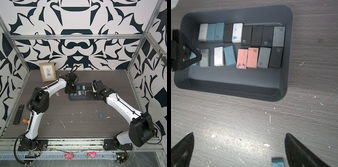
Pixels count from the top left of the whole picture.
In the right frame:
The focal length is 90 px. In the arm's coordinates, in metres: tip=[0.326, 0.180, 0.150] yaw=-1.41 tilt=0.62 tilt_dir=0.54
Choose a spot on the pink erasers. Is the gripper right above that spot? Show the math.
Pink erasers: at (252, 58)
Where the gripper would land: (256, 113)
Gap right in the picture ~ -0.006 m
Gap up in the picture ~ 0.123 m
Picture right, in the arm's axes = (cos(yaw), sin(yaw)) = (cos(-1.41), sin(-1.41)) = (0.160, -0.987)
Picture up, in the arm's axes = (-sin(yaw), cos(yaw)) = (0.987, 0.160)
Move = gap right * picture right + gap up * picture up = -0.006 * (0.160, -0.987) + 0.123 * (0.987, 0.160) = (0.120, 0.026) m
Goal = tip + move = (0.326, 0.180) + (0.120, 0.026) = (0.446, 0.206) m
Length of the move = sqrt(0.120**2 + 0.026**2) = 0.123 m
Lined up (within 0.02 m)? 0.123 >= 0.02, so no
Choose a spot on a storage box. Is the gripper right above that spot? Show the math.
Storage box: at (235, 88)
Where the gripper would land: (256, 113)
Gap right in the picture ~ -0.055 m
Gap up in the picture ~ 0.056 m
Picture right, in the arm's axes = (cos(yaw), sin(yaw)) = (cos(-1.41), sin(-1.41)) = (0.160, -0.987)
Picture up, in the arm's axes = (-sin(yaw), cos(yaw)) = (0.987, 0.160)
Move = gap right * picture right + gap up * picture up = -0.055 * (0.160, -0.987) + 0.056 * (0.987, 0.160) = (0.046, 0.063) m
Goal = tip + move = (0.326, 0.180) + (0.046, 0.063) = (0.372, 0.243) m
Length of the move = sqrt(0.046**2 + 0.063**2) = 0.078 m
Lined up (within 0.02 m)? 0.078 >= 0.02, so no
